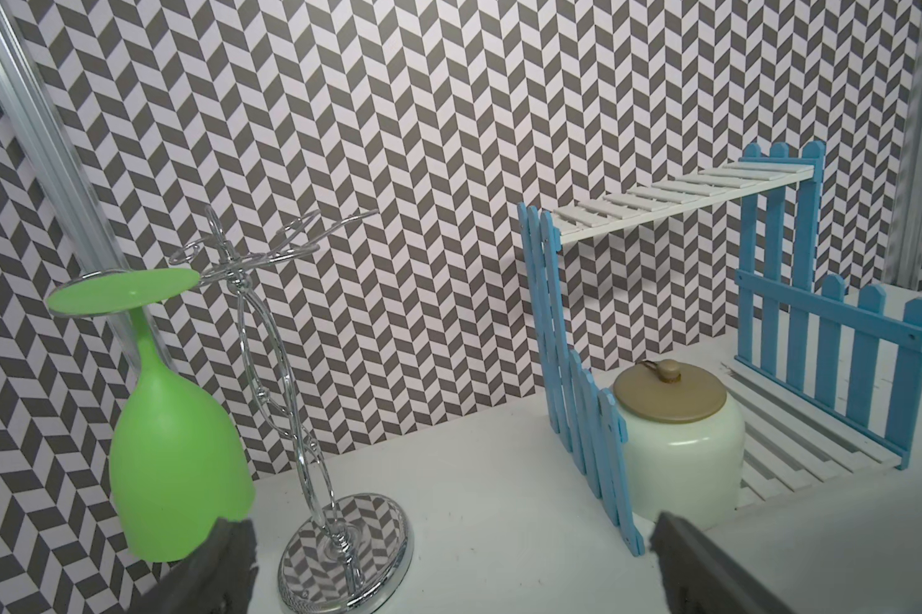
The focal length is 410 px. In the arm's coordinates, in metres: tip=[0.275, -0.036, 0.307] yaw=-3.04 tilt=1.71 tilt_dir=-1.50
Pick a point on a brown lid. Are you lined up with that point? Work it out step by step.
Brown lid: pixel (667, 391)
Going straight down, the gripper lands: below the image
Offset right in the image ≈ 0.188 m
Offset up in the image ≈ 0.274 m
Image right, in the arm's axes = (cos(yaw), sin(yaw)) = (cos(-3.04), sin(-3.04)) = (-0.995, -0.101)
Image up, in the arm's axes = (-sin(yaw), cos(yaw)) = (0.101, -0.995)
Move = offset right · image right + offset up · image up = 0.188 · (-0.995, -0.101) + 0.274 · (0.101, -0.995) = (-0.159, -0.292) m
Target = tip + move = (0.275, -0.036) + (-0.159, -0.292) = (0.116, -0.328) m
Length of the move = √((-0.159)² + (-0.292)²) = 0.332 m
Lined up (within 0.02 m)? 0.332 ≥ 0.02, so no
